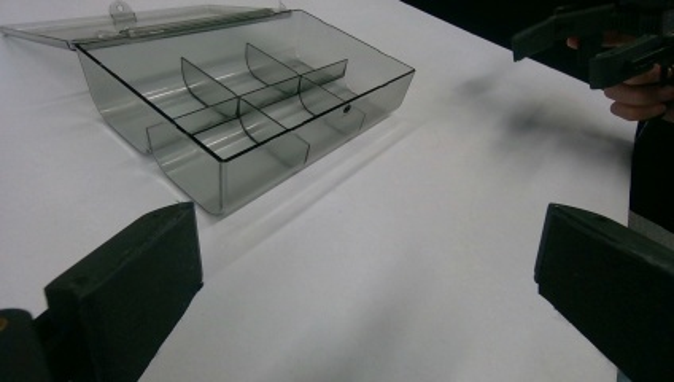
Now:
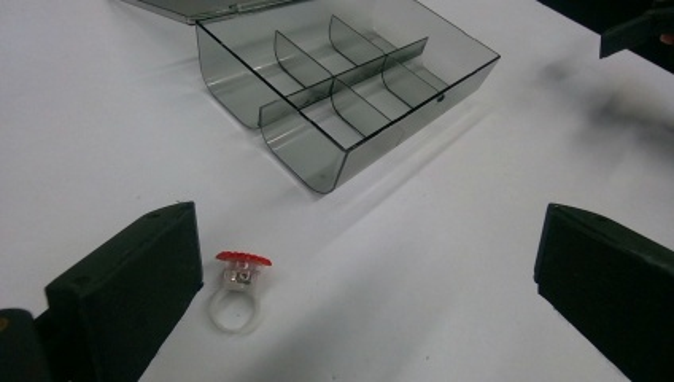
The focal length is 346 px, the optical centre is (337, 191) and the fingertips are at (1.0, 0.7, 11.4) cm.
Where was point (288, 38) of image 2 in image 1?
[193, 64]
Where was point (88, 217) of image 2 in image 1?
out of view
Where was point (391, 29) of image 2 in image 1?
[315, 56]
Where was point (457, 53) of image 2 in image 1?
[376, 72]
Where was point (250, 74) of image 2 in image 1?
[136, 96]
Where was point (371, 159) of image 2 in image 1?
[279, 177]
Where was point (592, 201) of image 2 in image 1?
[515, 206]
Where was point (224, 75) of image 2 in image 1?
[121, 102]
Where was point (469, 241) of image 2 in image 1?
[388, 255]
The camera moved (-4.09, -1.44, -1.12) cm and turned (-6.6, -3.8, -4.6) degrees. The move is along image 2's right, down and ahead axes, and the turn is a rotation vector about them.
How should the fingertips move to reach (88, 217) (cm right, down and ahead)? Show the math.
Match in image 1: out of view, so can't triangulate
Depth by eye ≈ 16.2 cm
Right of the camera = (x − centre x) × depth / focal length = (88 − 337) × 16.2 / 346 = -11.7 cm
Down from the camera = (y − centre y) × depth / focal length = (217 − 191) × 16.2 / 346 = 1.2 cm
From the fingertips = (right, down, depth) − fingertips = (-11.7, 1.2, 16.2) − (1.0, 0.7, 11.4) = (-12.7, 0.5, 4.8) cm
Between the fingers? no
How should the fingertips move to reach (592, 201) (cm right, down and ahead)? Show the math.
Match in image 1: (515, 206)
Lens distortion: small
Corrected for the turn = (515, 206) rotated by (6.6, 3.8, 4.6) degrees = (545, 182)
Disparity in x = 545 − 592 = -47 px
Pixels from centre = 545 − 337 = 208 px
Depth = (focal length × move right − pixels from centre × move ahead) / disparity = (346 × (-4.09) − 208 × (-1.12)) / (-47) = (-1415.14 − (-232.96)) / (-47) = -1182.18 / (-47) = 25.2 cm
Right of the camera ≈ 18.7 cm
Down from the camera ≈ 0.7 cm
From the fingertips = (right, down, depth) − fingertips = (18.7, 0.7, 25.2) − (1.0, 0.7, 11.4) = (17.7, 0.0, 13.8) cm
Between the fingers? no
